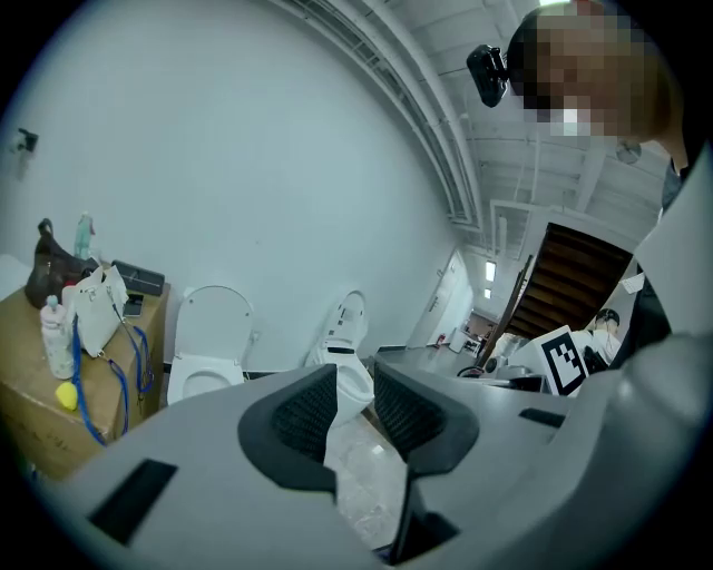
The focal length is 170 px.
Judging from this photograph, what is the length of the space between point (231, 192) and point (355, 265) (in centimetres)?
107.1

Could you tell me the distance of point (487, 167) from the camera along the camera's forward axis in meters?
1.525

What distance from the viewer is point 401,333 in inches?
101.44

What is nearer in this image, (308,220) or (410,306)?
(308,220)

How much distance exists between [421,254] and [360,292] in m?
1.177

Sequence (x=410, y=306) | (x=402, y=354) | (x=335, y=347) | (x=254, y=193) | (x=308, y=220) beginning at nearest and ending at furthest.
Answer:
(x=254, y=193) < (x=308, y=220) < (x=335, y=347) < (x=410, y=306) < (x=402, y=354)

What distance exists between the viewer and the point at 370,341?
206.2 cm

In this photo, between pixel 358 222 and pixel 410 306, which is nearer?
pixel 358 222

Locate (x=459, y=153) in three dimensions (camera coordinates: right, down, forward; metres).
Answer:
(1.047, -1.312, 1.303)

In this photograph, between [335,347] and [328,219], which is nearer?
[328,219]

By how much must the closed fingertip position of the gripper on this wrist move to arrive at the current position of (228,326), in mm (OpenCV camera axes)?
(-658, 177, 616)

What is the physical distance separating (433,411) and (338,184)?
131.4 cm

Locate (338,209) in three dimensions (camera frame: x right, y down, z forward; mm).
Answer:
(-136, -537, 1191)

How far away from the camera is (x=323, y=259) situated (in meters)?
1.254

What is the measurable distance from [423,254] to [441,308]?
187.8 centimetres

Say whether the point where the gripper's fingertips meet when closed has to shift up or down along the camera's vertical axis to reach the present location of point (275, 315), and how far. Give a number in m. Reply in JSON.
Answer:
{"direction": "down", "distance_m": 0.192}

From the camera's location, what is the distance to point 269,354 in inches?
47.09

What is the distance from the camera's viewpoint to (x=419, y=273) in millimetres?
2307

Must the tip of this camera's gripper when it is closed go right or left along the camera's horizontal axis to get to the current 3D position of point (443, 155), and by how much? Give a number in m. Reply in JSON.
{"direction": "right", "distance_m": 0.996}

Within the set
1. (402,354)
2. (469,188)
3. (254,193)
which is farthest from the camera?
(402,354)

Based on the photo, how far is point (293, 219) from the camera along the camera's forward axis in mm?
1012

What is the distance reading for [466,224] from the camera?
7.563ft

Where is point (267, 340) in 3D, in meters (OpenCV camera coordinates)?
(-0.670, 0.443, 1.155)

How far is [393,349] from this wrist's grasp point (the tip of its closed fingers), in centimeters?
277.0

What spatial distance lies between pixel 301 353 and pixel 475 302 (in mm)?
4902

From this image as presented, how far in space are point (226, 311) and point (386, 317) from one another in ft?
5.783

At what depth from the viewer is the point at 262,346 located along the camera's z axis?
44.83 inches
